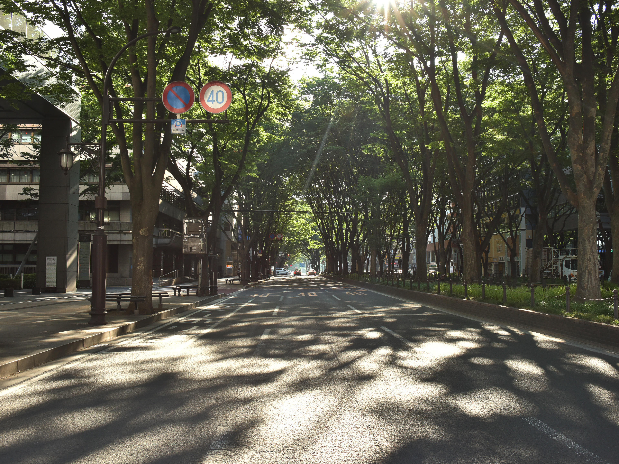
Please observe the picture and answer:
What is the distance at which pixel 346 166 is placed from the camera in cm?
3965

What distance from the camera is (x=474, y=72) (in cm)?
1917

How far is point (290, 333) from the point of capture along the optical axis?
11.8m

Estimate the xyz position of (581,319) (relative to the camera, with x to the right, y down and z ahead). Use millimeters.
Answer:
(5542, 1775, 11175)

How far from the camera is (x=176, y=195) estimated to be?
195ft

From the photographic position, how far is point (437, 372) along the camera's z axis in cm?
750

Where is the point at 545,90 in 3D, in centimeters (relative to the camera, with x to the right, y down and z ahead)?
(994, -597, 2306)

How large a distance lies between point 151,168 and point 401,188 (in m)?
19.7

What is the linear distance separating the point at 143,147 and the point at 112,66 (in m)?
5.27

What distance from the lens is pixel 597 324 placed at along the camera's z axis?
10.3 metres

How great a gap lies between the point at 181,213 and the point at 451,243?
3305 centimetres

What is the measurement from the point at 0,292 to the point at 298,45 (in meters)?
20.1

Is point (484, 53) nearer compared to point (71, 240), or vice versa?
point (484, 53)

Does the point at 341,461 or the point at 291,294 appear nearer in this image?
the point at 341,461

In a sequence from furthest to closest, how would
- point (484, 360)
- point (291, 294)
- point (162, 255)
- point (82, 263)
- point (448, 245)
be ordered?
point (162, 255), point (448, 245), point (82, 263), point (291, 294), point (484, 360)

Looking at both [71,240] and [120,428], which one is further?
[71,240]

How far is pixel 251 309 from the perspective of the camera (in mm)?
19019

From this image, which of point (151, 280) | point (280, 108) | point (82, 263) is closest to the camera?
point (151, 280)

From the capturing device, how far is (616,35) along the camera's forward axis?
16952 mm

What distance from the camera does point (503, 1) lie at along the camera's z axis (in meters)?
16.7

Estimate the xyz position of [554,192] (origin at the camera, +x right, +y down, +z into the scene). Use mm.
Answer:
(14095, -2259, 31526)

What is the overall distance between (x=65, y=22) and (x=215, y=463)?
47.5ft

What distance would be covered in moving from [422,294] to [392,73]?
9.18 metres
